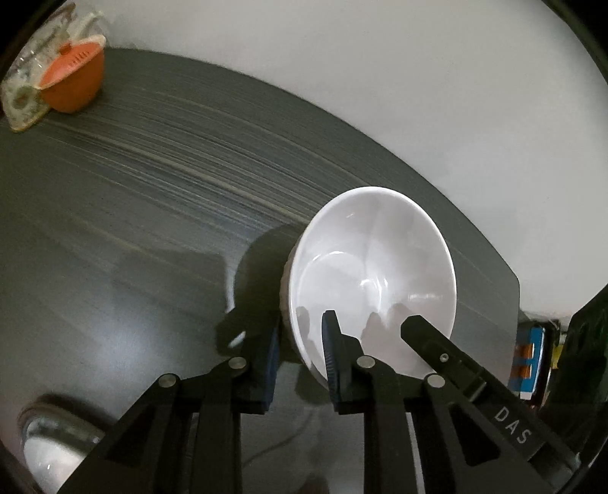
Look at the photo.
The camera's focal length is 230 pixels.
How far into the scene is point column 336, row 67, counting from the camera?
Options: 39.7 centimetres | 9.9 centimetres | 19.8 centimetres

19.8 centimetres

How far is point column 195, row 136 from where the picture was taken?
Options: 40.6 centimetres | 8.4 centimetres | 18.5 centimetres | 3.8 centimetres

18.5 centimetres

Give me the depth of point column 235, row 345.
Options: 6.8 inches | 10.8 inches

6.8 inches

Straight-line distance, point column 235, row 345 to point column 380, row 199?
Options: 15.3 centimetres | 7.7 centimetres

15.3 centimetres

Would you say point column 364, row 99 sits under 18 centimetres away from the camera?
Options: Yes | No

No

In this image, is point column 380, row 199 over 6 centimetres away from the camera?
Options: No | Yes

Yes

